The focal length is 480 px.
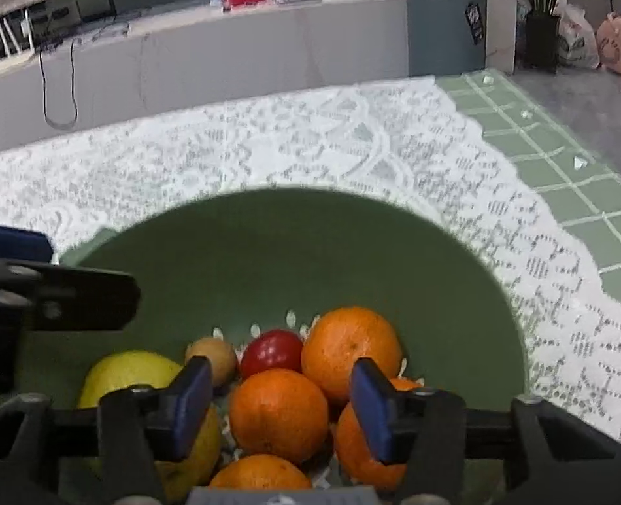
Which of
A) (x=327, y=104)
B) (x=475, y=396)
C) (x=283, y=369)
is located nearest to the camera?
(x=475, y=396)

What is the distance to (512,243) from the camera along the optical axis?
1.023 ft

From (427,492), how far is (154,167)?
0.43 meters

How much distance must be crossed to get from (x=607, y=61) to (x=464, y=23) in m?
0.85

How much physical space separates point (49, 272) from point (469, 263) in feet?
0.50

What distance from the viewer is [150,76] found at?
56.95 inches

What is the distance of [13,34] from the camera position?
142.9 centimetres

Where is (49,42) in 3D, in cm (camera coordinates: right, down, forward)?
(-92.1, -75.2, 145.7)

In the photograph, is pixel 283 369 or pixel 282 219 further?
pixel 282 219

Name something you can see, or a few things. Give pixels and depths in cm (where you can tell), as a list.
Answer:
- small red tomato (271,352): 23.0 cm
- green bowl (291,237): 24.5 cm
- little brown fruit (212,358)

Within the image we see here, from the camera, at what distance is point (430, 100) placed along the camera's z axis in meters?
0.49

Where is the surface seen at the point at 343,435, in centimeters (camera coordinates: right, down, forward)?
(1.4, 7.3, 18.6)

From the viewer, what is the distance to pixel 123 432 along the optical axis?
0.08m

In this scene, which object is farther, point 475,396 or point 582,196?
point 582,196

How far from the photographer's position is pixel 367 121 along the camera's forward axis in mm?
465

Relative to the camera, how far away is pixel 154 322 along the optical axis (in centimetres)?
24.0

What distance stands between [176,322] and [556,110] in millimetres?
1502

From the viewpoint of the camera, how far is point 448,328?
0.671 ft
